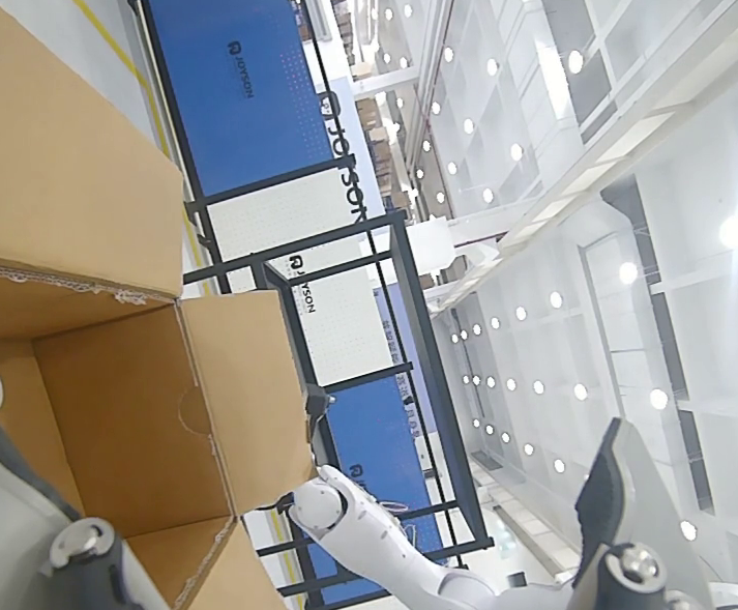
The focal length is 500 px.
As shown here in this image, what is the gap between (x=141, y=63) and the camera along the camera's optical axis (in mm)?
3154

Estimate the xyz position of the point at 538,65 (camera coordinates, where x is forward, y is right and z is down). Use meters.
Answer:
(5.639, 1.772, -2.469)

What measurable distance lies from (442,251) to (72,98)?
246.88 inches

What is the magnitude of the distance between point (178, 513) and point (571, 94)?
20.230 feet

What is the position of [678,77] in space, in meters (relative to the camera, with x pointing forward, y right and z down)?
(4.399, 2.565, -1.881)

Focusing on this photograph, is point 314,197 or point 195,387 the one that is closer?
point 195,387

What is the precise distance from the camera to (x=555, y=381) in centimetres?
650.7

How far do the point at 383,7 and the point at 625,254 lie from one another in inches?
158.04

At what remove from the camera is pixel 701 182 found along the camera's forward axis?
186.62 inches

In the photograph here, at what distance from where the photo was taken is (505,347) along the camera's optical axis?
275.03 inches

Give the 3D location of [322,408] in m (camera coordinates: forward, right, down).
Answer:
(0.770, -0.074, 0.162)

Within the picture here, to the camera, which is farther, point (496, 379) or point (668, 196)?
point (496, 379)

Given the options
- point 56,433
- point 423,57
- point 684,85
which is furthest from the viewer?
point 423,57

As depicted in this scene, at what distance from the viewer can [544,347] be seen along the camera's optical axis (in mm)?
6623

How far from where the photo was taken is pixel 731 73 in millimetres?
4478

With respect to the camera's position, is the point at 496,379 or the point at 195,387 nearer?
the point at 195,387

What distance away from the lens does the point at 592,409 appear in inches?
239.28

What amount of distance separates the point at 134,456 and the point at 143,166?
270 millimetres

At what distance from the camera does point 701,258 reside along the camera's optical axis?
483.0cm

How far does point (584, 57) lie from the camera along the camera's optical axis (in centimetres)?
532.1

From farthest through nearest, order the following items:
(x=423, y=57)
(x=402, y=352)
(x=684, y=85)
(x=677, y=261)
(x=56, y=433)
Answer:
(x=423, y=57) > (x=677, y=261) > (x=684, y=85) > (x=402, y=352) > (x=56, y=433)

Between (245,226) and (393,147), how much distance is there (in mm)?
4003

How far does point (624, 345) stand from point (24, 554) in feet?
21.077
